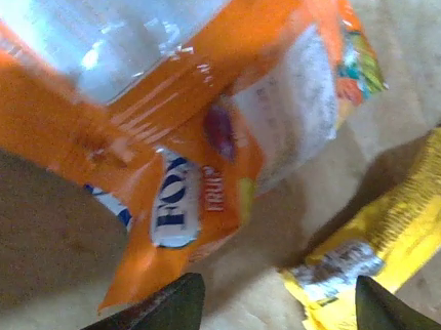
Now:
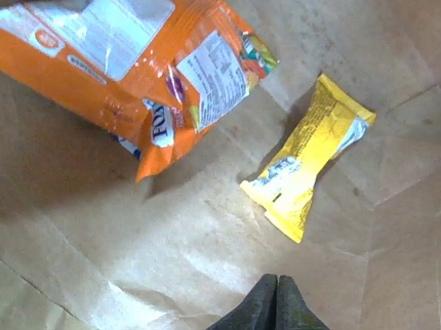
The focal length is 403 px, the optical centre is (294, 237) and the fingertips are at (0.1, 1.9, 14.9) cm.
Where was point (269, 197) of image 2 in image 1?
[317, 298]
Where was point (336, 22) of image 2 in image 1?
out of view
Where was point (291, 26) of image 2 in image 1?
[426, 39]
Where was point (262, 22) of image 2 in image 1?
[379, 18]
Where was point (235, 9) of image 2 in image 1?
out of view
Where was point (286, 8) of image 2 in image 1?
[430, 9]
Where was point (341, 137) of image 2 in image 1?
out of view
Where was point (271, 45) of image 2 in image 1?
[382, 57]
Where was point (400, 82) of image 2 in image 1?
out of view
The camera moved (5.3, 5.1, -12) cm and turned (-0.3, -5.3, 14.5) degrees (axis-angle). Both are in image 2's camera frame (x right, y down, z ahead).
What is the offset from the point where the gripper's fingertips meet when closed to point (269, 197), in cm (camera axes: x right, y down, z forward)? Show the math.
Same point in image 1: (317, 298)
Lens distortion: small
With the camera's turn undone = (317, 298) rotated by (0.3, 5.3, -14.5) degrees = (369, 284)
Disparity in x = 369 - 269 = 100 px
Pixels from centre = 369 - 294 = 75 px
Depth = (focal length × move right - pixels from centre × move ahead) / disparity = (403 × 5.3 - 75 × (-12)) / 100 = (2135.9 - (-900)) / 100 = 3035.9 / 100 = 30.4 cm
Right of the camera = (x - centre x) × depth / focal length = (269 - 294) × 30.4 / 403 = -1.9 cm
Down from the camera = (y - centre y) × depth / focal length = (197 - 237) × 30.4 / 403 = -3.0 cm
Offset = (right, down, depth) - fingertips = (-1.9, -3.0, 30.4) - (0.1, 1.9, 14.9) = (-2.0, -4.9, 15.5) cm
Between the fingers? no
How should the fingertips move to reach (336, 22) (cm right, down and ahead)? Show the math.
Same point in image 1: out of view, so can't triangulate
Depth ≈ 28.6 cm
Right of the camera ≈ 3.1 cm
Down from the camera ≈ -15.5 cm
Offset = (right, down, depth) - fingertips = (3.1, -15.5, 28.6) - (0.1, 1.9, 14.9) = (3.0, -17.4, 13.7) cm
Between the fingers? no
